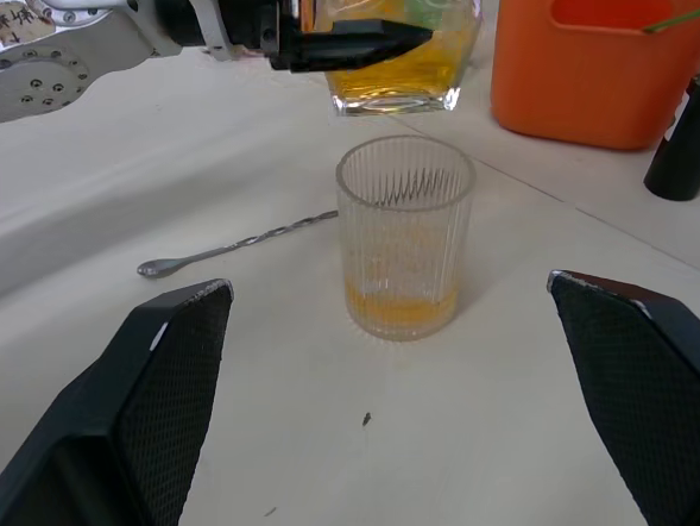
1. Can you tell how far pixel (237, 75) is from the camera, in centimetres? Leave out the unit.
53.6
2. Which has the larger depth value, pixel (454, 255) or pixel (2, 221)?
pixel (2, 221)
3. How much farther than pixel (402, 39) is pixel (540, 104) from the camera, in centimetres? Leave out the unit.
13.1
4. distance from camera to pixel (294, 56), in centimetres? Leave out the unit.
26.3
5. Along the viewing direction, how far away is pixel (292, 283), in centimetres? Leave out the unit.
30.5
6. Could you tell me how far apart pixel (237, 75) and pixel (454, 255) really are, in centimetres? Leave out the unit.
41.1
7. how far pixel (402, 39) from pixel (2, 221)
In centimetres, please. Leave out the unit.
33.1
